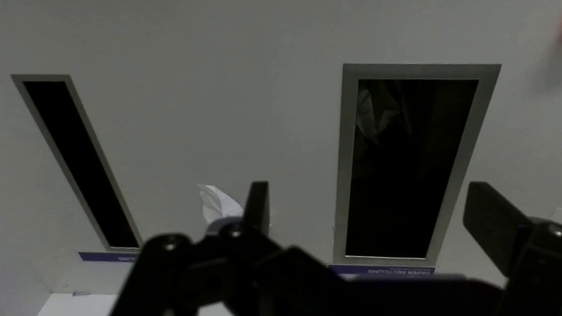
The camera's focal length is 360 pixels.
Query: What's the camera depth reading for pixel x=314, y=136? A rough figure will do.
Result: About 44 centimeters from the camera.
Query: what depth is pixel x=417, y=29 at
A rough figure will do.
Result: Maybe 35 centimeters.
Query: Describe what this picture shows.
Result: A dark gripper is in front of a pale grey surface with two dark, metal-framed rectangular openings that have purple labels below them, and a crumpled white piece of material is near the gripper.
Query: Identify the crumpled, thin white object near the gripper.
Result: A piece of paper or tissue
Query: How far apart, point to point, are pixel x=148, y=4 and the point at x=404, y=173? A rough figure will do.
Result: Around 35 centimeters.
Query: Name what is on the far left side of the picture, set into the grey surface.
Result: It is a narrow, dark rectangular slot with a metal frame.
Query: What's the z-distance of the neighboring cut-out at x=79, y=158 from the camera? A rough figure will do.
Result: The camera is 50 centimeters from the neighboring cut-out at x=79, y=158.
